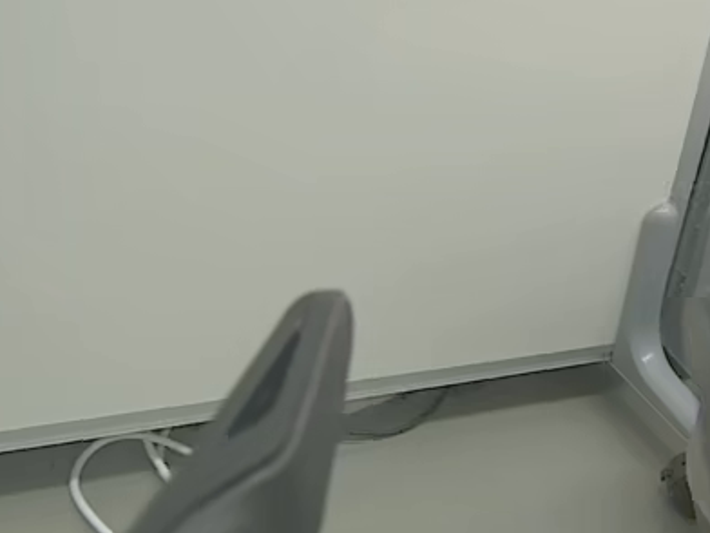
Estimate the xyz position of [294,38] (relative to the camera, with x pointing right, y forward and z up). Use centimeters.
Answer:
(-4.1, 65.0, 16.3)

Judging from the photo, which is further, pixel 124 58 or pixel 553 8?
pixel 553 8

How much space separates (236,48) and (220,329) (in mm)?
232

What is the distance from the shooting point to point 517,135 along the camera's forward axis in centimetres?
73.4

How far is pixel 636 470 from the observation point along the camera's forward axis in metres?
0.838

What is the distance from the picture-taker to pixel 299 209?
719 millimetres

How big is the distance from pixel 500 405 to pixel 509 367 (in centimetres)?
7.5

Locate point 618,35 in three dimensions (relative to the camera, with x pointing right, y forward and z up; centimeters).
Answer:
(21.8, 71.2, 19.5)

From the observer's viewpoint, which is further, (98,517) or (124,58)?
(98,517)

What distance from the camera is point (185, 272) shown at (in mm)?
721

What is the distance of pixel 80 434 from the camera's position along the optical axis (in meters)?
0.767

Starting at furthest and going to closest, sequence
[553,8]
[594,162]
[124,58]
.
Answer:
[594,162]
[553,8]
[124,58]

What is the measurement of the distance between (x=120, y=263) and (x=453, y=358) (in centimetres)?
30.8

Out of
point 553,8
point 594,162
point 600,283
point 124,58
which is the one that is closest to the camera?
point 124,58

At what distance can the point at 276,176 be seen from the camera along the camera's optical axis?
699mm

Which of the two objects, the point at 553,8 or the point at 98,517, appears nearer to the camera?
the point at 553,8

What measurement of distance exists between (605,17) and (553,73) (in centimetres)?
6.3

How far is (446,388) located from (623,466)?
20.4 cm

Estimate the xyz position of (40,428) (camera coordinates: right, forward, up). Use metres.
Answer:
(-0.240, 0.757, -0.126)

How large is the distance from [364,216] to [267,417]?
2.129 feet

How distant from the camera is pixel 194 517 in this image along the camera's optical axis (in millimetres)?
78

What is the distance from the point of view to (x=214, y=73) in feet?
2.132

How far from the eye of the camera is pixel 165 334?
74.4 cm
